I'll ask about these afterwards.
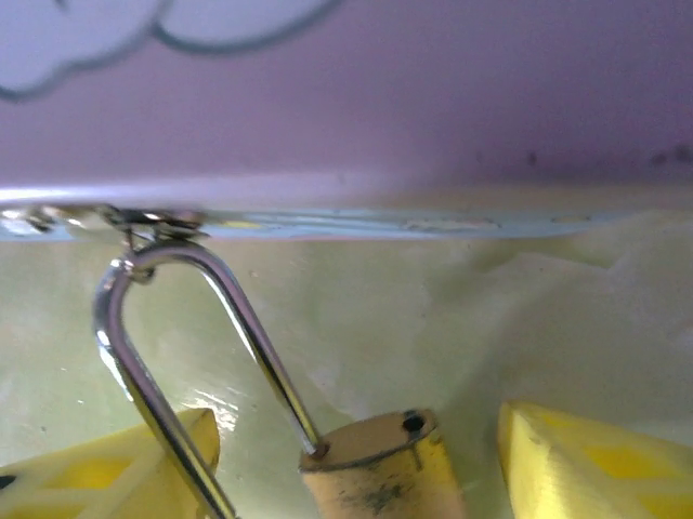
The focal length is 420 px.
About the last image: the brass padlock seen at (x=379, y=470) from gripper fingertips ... 1.7 centimetres.
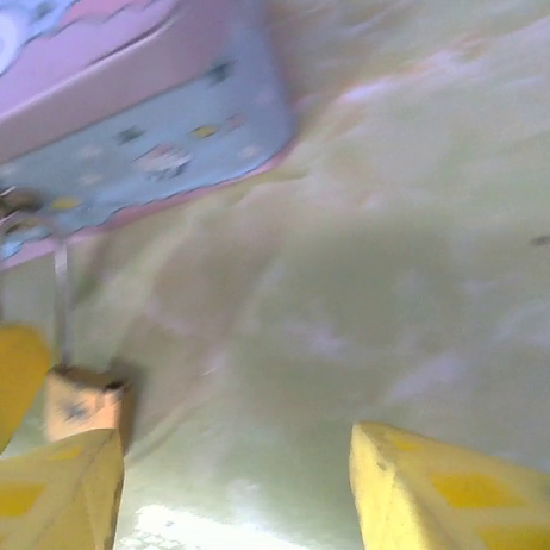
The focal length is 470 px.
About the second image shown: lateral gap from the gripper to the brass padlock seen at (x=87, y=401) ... Left: 4.8 centimetres.
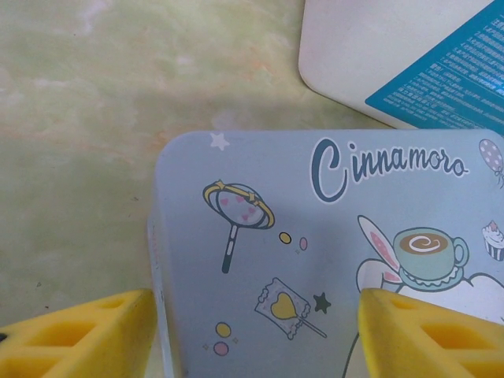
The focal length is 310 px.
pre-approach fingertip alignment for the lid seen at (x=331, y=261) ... Right: 2.4 centimetres, up: 0.4 centimetres.
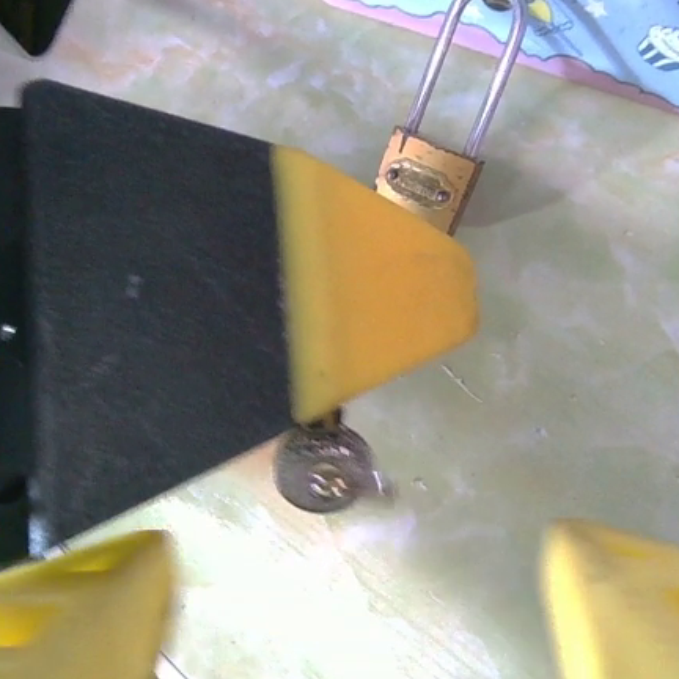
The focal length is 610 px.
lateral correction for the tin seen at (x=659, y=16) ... Right: 7.9 centimetres.
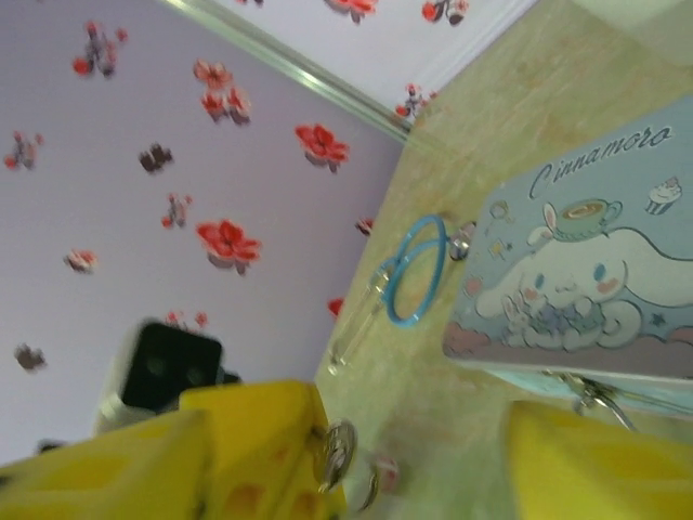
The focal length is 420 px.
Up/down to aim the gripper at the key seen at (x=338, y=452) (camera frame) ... Down.
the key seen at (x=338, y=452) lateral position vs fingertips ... Left: 0.5 centimetres.
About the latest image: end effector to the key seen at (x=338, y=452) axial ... 0.8 centimetres.
